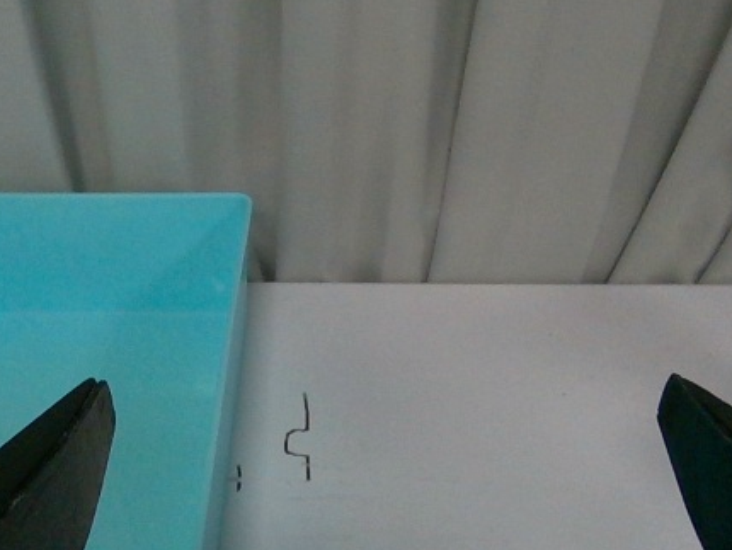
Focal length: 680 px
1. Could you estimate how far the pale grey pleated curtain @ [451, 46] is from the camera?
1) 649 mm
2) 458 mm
2
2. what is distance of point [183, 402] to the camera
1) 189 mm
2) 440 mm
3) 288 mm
2
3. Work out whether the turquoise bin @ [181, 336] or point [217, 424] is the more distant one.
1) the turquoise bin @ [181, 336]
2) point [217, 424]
1
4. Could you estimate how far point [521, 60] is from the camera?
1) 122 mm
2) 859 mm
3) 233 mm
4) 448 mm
4
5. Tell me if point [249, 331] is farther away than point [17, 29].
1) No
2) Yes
2
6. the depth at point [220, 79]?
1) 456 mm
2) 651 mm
1
